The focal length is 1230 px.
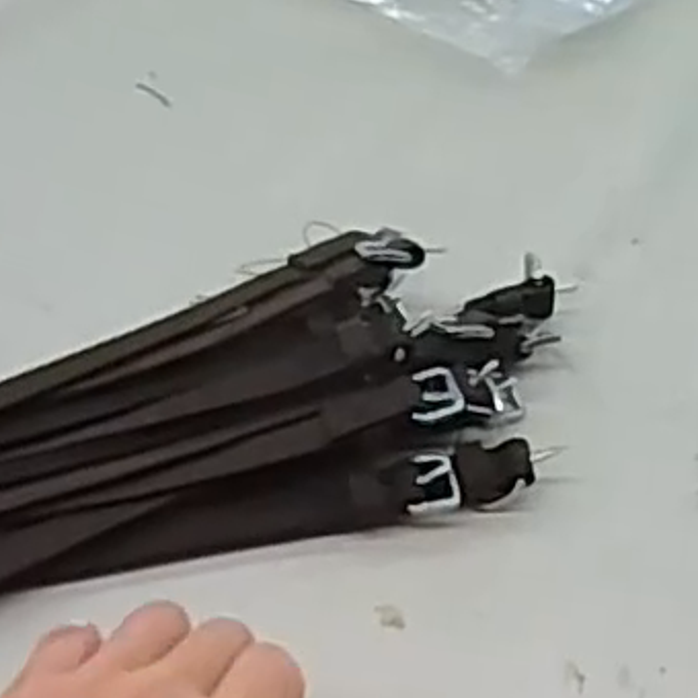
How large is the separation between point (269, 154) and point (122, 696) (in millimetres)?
291

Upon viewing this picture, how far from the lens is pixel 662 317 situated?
0.478 meters

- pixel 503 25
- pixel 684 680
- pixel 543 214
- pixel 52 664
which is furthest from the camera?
pixel 503 25

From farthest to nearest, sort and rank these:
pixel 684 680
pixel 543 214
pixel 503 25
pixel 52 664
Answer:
pixel 503 25 > pixel 543 214 > pixel 684 680 > pixel 52 664

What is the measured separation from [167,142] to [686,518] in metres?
0.280

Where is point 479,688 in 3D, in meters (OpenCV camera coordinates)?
(0.041, 0.105, 0.380)

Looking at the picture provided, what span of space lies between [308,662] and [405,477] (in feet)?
0.228

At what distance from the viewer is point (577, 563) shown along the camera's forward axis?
40.8 centimetres

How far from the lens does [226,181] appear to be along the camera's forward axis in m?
0.532

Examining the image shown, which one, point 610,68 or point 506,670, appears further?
point 610,68

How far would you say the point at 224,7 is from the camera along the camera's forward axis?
2.003ft

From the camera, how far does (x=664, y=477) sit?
42.8cm

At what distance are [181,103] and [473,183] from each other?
0.143 m

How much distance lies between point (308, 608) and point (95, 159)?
24.1cm

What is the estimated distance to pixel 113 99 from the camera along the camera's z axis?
566mm

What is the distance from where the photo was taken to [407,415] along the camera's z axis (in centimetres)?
41.6

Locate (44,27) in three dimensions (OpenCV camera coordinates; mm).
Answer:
(-149, -157, 604)

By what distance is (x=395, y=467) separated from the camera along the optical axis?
415 millimetres

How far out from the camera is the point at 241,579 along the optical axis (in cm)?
40.6

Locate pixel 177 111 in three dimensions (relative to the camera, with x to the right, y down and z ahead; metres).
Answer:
(-0.078, -0.108, 0.561)

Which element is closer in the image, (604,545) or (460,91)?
(604,545)

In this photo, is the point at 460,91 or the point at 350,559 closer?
the point at 350,559

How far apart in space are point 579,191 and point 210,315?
0.168 meters
